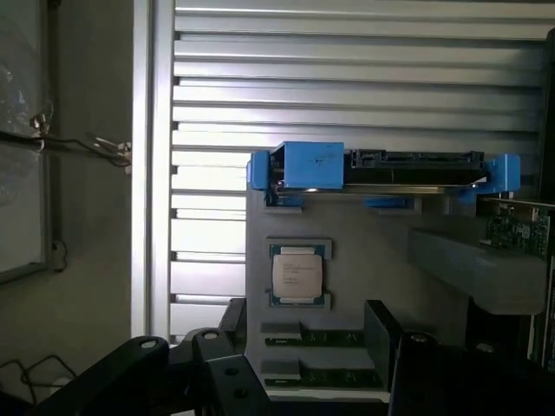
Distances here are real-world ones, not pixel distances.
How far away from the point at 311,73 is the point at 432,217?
6.55 inches

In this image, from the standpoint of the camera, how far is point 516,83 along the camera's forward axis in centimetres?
30.0

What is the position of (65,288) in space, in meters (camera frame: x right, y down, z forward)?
(-0.722, 0.260, 1.155)

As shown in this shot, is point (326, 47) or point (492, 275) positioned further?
point (326, 47)

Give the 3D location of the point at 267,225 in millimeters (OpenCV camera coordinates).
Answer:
(-8, 12, 304)

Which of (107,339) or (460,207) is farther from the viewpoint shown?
(107,339)

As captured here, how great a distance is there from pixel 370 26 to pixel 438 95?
0.086 m

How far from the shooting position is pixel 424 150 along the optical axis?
0.305m

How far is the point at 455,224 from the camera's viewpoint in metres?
0.294

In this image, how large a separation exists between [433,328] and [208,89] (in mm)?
294

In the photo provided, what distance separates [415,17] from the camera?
0.298m

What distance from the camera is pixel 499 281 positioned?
0.548 ft

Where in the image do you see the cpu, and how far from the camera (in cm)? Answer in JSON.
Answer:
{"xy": [297, 275], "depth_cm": 29.2}

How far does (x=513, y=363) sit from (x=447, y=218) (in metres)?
0.233

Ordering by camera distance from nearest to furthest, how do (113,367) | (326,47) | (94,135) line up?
(113,367), (326,47), (94,135)

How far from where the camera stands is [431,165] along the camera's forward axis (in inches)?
6.00

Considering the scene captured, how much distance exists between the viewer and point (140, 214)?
31.1cm

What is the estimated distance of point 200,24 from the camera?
30.3 centimetres

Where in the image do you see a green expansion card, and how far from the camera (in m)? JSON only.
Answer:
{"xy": [519, 231], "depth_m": 0.242}
